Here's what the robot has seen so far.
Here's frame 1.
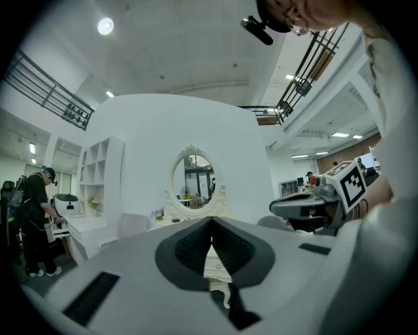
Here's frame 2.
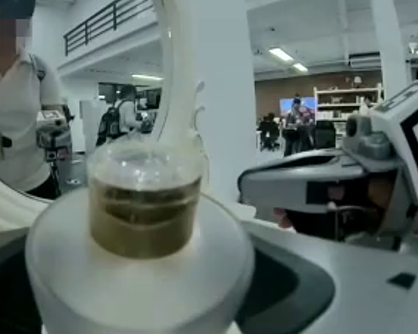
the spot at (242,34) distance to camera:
866 millimetres.
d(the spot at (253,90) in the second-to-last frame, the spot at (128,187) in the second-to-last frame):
5776 millimetres.
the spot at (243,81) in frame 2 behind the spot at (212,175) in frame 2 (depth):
211 millimetres.
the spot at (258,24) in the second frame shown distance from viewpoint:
3177 millimetres.
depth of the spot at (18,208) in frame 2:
217 millimetres.
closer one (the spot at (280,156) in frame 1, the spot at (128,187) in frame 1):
The spot at (128,187) in frame 1.
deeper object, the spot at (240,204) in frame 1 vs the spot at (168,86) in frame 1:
The spot at (168,86) in frame 1.
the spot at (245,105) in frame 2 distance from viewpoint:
903 millimetres.
